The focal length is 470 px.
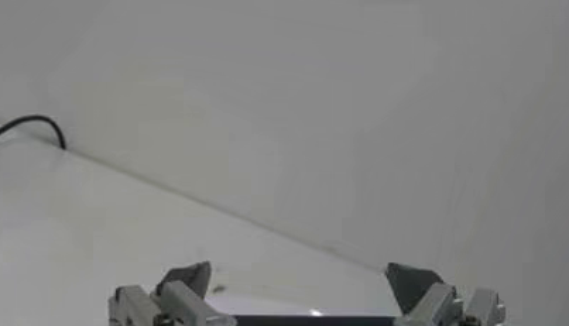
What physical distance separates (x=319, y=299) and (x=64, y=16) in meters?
0.468

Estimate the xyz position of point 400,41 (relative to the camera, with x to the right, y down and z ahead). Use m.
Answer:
(0.117, -0.123, 0.475)

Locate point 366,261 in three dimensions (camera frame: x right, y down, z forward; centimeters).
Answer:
(9.3, 11.3, 53.5)

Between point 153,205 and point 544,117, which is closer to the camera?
point 544,117

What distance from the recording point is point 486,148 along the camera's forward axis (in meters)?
0.474

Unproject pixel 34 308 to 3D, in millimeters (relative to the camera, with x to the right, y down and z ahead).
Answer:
(-174, 101, 320)

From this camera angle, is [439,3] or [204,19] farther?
[204,19]

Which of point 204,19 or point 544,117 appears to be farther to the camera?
point 204,19

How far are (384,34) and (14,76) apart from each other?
0.496m

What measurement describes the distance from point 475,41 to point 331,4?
148 millimetres

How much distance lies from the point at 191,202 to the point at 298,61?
0.698 feet

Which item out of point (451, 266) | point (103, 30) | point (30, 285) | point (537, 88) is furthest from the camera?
point (103, 30)

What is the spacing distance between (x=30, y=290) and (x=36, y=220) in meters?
0.111

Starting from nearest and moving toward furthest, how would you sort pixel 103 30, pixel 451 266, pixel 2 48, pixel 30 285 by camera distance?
pixel 30 285
pixel 451 266
pixel 103 30
pixel 2 48

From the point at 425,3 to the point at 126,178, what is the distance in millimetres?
398

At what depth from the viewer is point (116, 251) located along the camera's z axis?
41.8cm

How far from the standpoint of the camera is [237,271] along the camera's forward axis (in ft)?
1.451

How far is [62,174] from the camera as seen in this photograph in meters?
0.546

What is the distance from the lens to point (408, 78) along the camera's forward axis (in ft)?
1.576

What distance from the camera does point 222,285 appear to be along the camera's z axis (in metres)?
0.414

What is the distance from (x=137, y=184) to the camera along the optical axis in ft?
1.893

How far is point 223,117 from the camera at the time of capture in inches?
21.67

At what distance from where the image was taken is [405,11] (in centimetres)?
46.8
